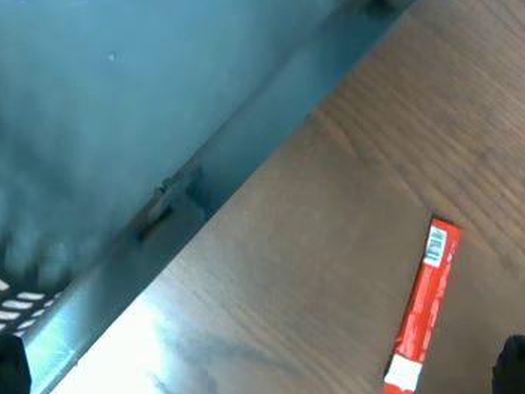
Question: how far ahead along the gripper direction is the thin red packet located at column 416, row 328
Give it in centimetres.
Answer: 25.8 centimetres

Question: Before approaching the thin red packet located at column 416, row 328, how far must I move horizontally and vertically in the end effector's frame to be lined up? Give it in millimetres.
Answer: 138 millimetres right, 225 millimetres down

